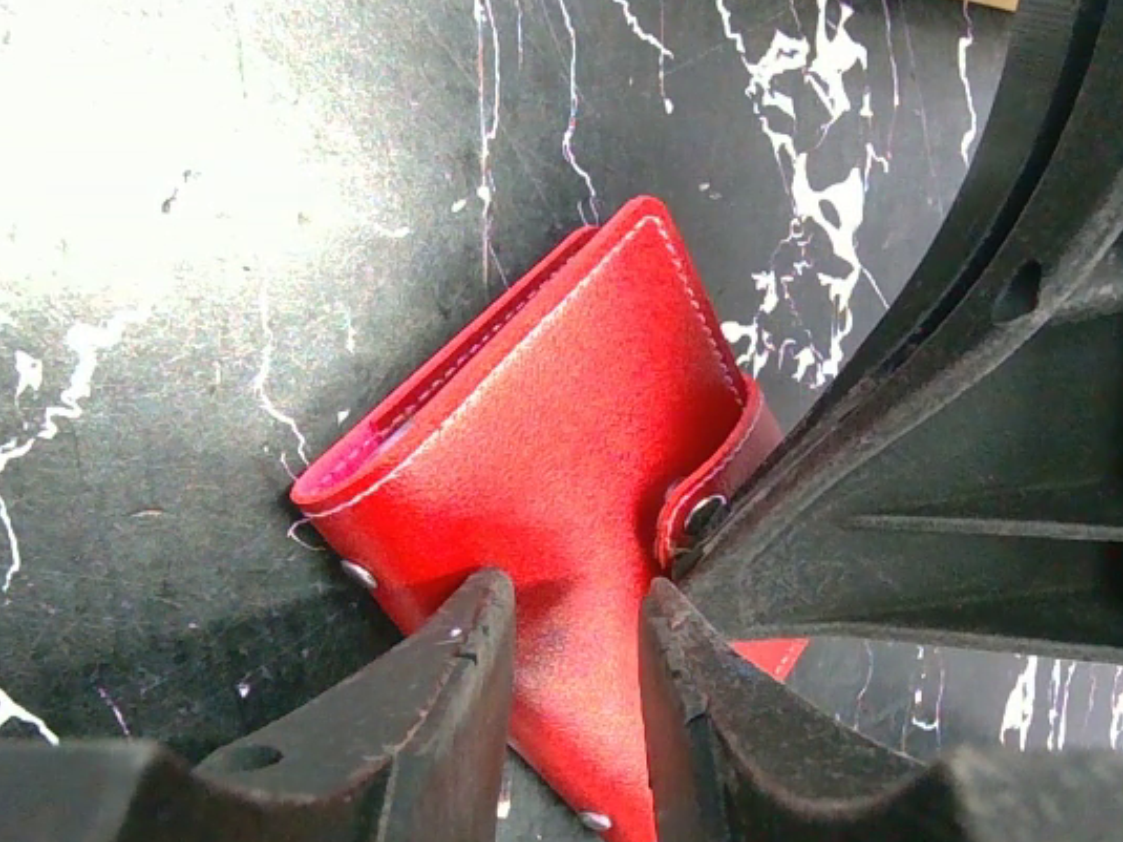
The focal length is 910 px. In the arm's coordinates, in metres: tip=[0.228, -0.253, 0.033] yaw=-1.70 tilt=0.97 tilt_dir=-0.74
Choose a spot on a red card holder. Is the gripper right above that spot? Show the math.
Red card holder: at (536, 462)
Going straight down, the gripper lands at: (542, 587)
Offset right in the picture ≈ -0.003 m
Offset up in the picture ≈ 0.022 m
Picture right, in the arm's axes = (cos(yaw), sin(yaw)) = (cos(-1.70), sin(-1.70)) = (-0.129, -0.992)
Picture up, in the arm's axes = (-sin(yaw), cos(yaw)) = (0.992, -0.129)
Move = offset right × picture right + offset up × picture up = -0.003 × (-0.129, -0.992) + 0.022 × (0.992, -0.129) = (0.022, 0.000) m
New position = tip + move = (0.228, -0.253) + (0.022, 0.000) = (0.250, -0.253) m
Distance to move = √(0.022² + 0.000²) = 0.022 m
Lined up (within 0.02 m)? 0.022 ≥ 0.02, so no
